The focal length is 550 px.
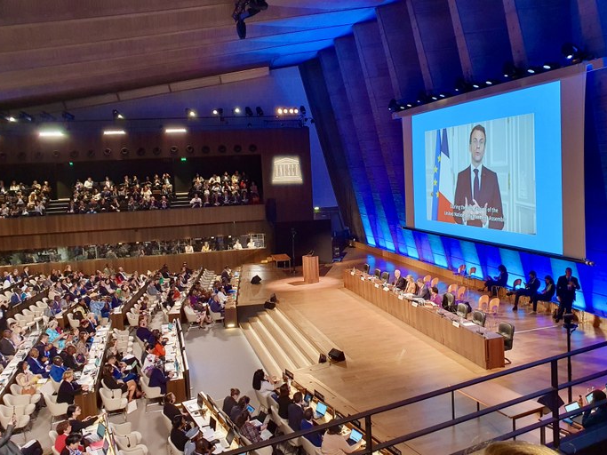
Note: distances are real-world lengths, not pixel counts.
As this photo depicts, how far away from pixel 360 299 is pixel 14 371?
8.04 metres

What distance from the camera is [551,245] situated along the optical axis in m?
10.2

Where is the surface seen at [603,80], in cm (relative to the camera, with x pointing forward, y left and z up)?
(874, -481, 236)

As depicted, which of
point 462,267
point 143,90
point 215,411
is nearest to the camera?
point 215,411

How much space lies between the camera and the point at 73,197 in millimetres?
22823

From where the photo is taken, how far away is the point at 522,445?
1.51m

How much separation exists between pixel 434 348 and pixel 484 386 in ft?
10.0

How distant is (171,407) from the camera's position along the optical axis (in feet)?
26.8

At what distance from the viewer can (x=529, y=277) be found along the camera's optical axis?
1259 centimetres

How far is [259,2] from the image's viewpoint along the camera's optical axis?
1008 centimetres

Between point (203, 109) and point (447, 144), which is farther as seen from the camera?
point (203, 109)

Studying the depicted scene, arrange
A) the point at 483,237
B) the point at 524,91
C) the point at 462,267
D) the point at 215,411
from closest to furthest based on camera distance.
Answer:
the point at 215,411 → the point at 524,91 → the point at 483,237 → the point at 462,267

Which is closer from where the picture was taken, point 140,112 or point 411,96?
point 411,96

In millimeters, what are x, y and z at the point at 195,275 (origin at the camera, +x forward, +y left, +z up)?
(20240, 3961, -1772)

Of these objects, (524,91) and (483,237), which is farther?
(483,237)

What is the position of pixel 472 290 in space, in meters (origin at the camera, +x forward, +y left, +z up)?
(14.34, -4.43, -1.64)

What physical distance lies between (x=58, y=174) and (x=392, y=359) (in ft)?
65.6

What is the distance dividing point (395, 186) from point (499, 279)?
18.8ft

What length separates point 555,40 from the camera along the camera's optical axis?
10436 millimetres

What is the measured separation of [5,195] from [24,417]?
52.1 feet

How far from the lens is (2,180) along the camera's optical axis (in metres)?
23.7

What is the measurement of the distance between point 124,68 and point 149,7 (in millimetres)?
5714

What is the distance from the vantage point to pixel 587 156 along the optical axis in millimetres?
9765
